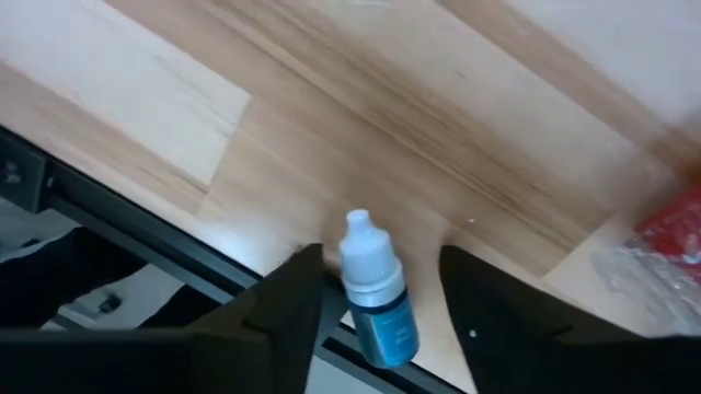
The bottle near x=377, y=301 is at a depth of 9.2 cm.
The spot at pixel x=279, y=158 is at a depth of 9.7 cm.
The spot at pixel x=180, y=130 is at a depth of 9.6 cm.
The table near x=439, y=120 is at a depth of 8.8 cm.
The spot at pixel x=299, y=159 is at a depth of 9.6 cm.
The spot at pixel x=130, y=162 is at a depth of 10.2 cm.
